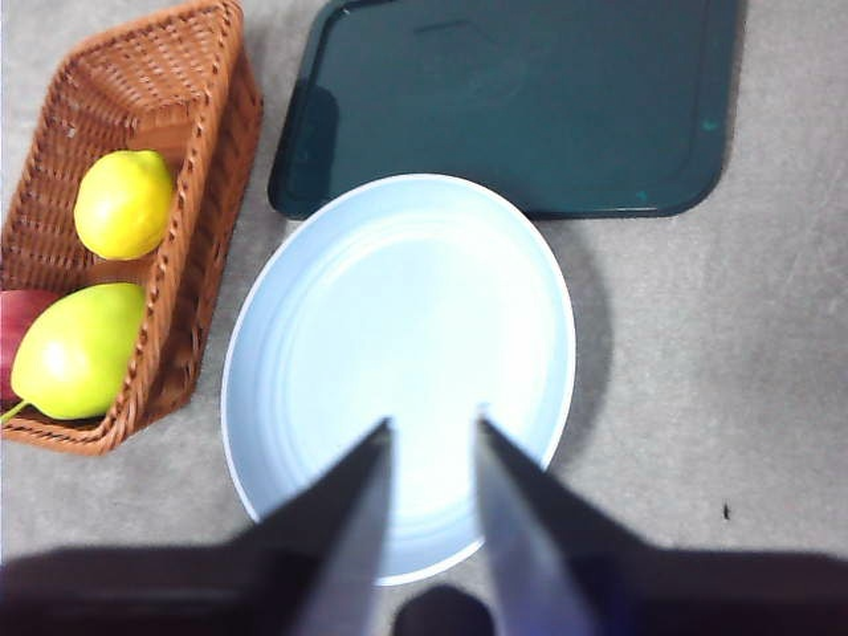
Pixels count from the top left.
From the current fingertip position, the flat black tray at x=531, y=92 is reached by moving 51 mm to the right, 68 mm up and 237 mm forward.
Seen from the wrist camera, the lemon at x=123, y=203 is offset from the fingertips by 192 mm to the left.
Straight-line range from the fingertips to the light blue plate at x=398, y=345: 195 mm.
The axial distance from the jaws to the yellow-green fruit at x=77, y=350 is 192 mm.
The forward distance from the fingertips along the approach axis to the lemon at x=123, y=203 is 268 mm.
The yellow-green fruit at x=77, y=350 lies to the gripper's left.
